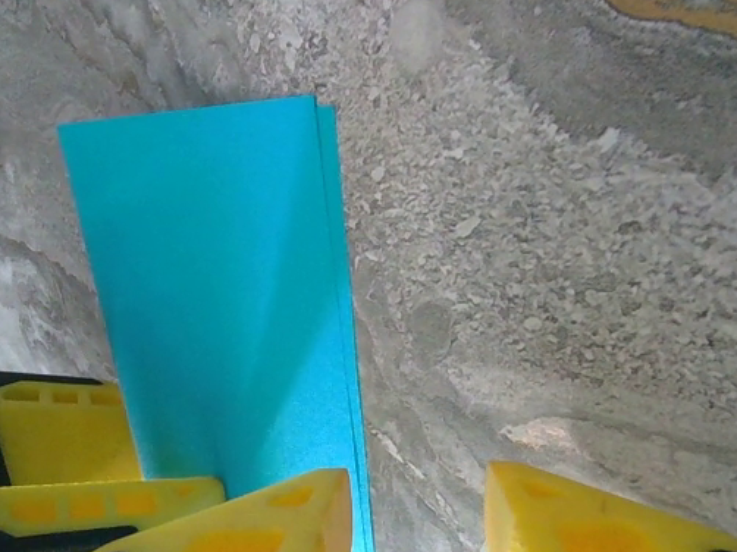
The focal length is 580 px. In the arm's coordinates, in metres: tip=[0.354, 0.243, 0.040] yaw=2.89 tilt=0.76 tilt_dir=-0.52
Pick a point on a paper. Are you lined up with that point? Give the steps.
Paper: pixel (207, 260)
Going straight down, the gripper lands at: (499, 435)
Offset right in the image ≈ -0.086 m
Offset up in the image ≈ 0.023 m
Image right, in the arm's axes = (cos(yaw), sin(yaw)) = (cos(2.89), sin(2.89)) = (-0.969, 0.249)
Image up, in the arm's axes = (-sin(yaw), cos(yaw)) = (-0.249, -0.969)
Move = offset right * image right + offset up * image up = -0.086 * (-0.969, 0.249) + 0.023 * (-0.249, -0.969) = (0.078, -0.044) m
Goal = tip + move = (0.354, 0.243) + (0.078, -0.044) = (0.432, 0.199) m
Distance to move = sqrt(0.078^2 + (-0.044)^2) = 0.090 m
Lined up (within 0.02 m)? 0.090 >= 0.02, so no
